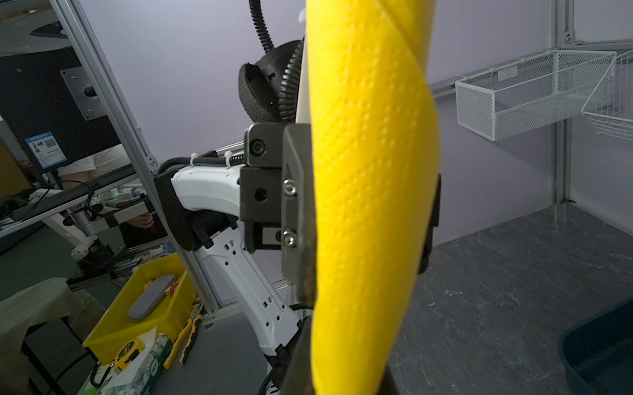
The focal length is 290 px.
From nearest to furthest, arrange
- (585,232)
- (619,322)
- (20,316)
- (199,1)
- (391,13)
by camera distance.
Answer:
(391,13) < (619,322) < (199,1) < (585,232) < (20,316)

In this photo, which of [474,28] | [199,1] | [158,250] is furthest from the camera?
[158,250]

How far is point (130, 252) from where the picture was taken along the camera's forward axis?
126.6cm

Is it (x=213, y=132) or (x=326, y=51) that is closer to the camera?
(x=326, y=51)

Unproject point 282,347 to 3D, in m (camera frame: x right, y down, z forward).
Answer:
(-0.049, 0.210, 0.473)

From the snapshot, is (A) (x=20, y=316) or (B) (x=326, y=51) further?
(A) (x=20, y=316)

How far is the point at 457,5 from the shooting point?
0.605 meters

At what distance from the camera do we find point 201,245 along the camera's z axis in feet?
1.499

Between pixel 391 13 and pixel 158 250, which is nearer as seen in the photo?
pixel 391 13

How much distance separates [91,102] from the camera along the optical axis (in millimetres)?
731

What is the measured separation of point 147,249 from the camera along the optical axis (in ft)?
4.054

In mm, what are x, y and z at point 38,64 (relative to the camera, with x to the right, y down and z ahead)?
(-603, -275, 651)

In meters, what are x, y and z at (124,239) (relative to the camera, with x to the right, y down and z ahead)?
(-0.781, 0.151, 1.277)

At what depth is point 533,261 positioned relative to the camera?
649 mm

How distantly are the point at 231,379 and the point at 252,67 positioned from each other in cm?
64.0

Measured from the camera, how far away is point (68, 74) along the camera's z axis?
0.692m

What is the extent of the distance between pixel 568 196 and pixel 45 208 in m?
1.322

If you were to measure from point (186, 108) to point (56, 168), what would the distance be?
0.325 meters

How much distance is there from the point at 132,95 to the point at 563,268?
1.000m

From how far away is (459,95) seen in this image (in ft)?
2.132

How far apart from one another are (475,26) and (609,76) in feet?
0.906

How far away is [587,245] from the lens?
640 millimetres

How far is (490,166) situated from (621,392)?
0.484 m
